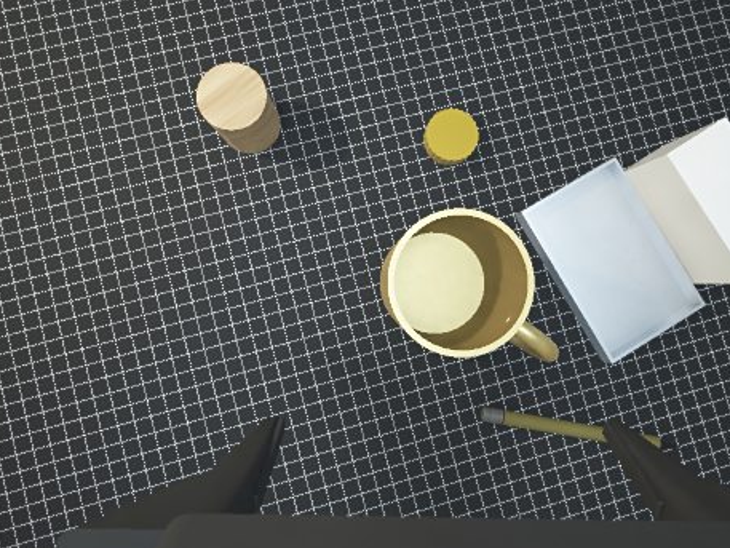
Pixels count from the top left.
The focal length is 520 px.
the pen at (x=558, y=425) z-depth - 33.4 cm
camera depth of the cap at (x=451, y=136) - 33.2 cm
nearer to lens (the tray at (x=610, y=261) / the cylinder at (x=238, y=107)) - the cylinder
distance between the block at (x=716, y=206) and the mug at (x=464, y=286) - 15.3 cm
